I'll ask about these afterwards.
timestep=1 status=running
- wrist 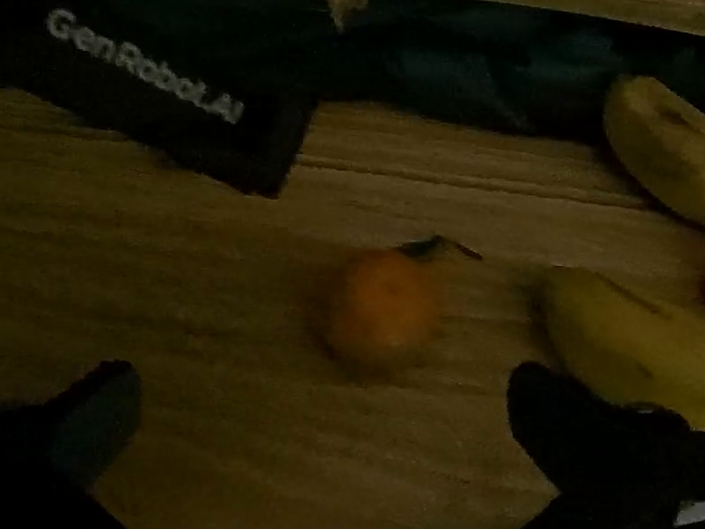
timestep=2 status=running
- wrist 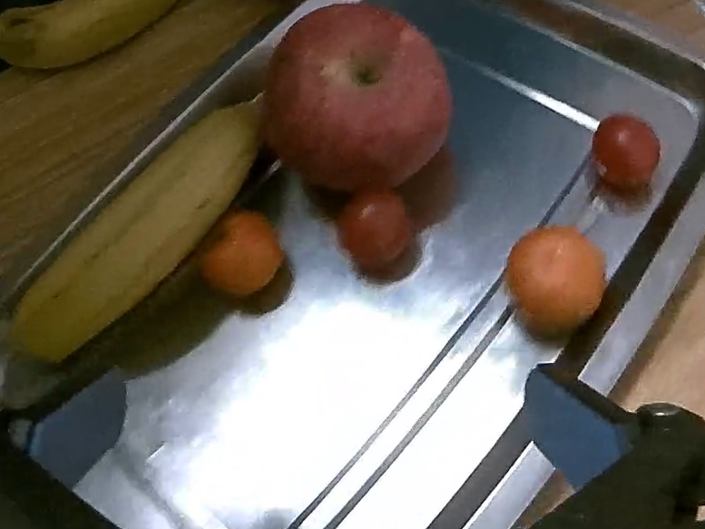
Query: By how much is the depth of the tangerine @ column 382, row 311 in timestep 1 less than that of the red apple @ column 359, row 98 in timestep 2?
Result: 4.2 cm
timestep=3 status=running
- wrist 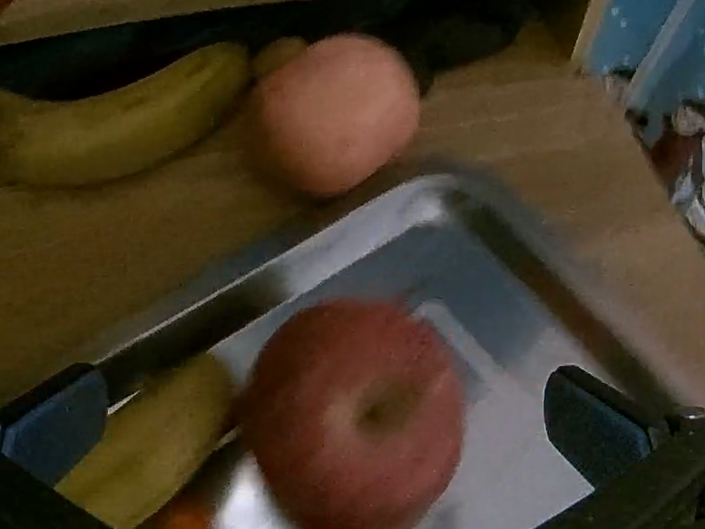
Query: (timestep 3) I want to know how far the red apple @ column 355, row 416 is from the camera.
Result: 17.5 cm
